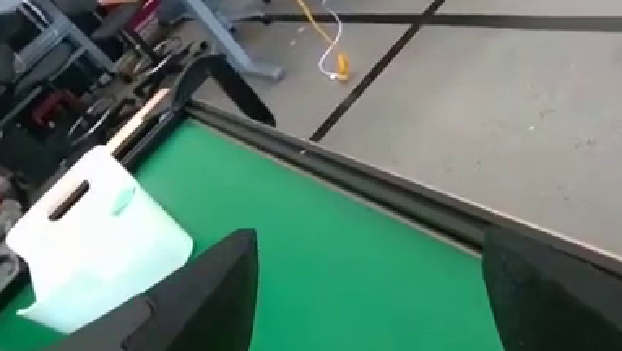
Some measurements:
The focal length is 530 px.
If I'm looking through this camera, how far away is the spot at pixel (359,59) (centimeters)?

Around 223.6 centimeters.

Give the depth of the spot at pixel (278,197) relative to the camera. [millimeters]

Around 457 millimeters.

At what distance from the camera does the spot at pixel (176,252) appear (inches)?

Around 18.0 inches.

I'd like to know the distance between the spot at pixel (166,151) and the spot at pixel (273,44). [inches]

Around 91.2 inches.

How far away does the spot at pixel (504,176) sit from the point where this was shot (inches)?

Around 56.2 inches.

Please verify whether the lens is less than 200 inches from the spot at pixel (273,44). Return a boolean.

True

